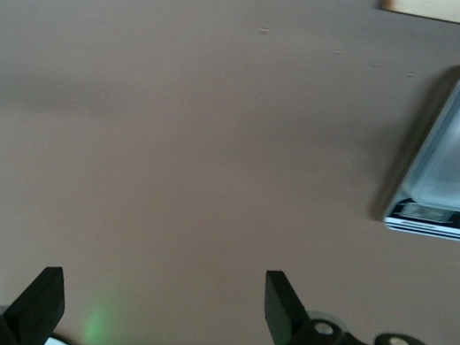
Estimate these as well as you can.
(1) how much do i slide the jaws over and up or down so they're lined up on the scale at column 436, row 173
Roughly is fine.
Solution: 11in to the right / 1in up.
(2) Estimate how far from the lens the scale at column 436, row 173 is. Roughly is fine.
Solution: About 14in.
